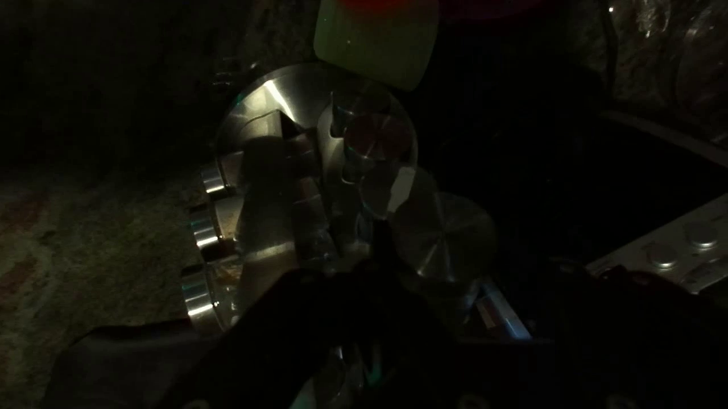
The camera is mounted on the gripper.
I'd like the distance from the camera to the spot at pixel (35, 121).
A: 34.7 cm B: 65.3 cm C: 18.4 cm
A
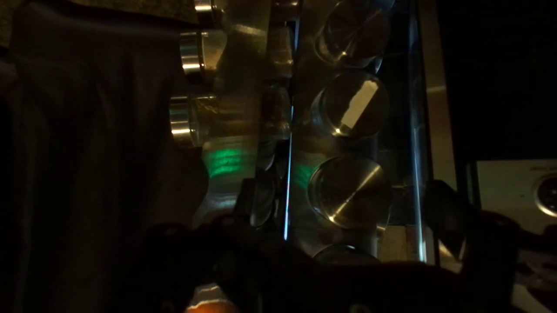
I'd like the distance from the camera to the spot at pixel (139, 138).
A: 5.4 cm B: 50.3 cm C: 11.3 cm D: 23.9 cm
B
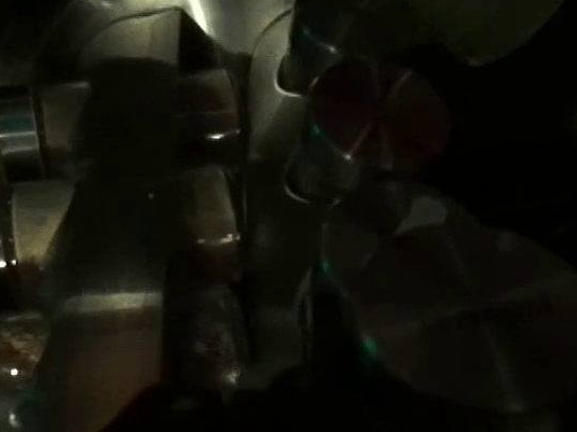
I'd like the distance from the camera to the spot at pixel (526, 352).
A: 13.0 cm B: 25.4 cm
A
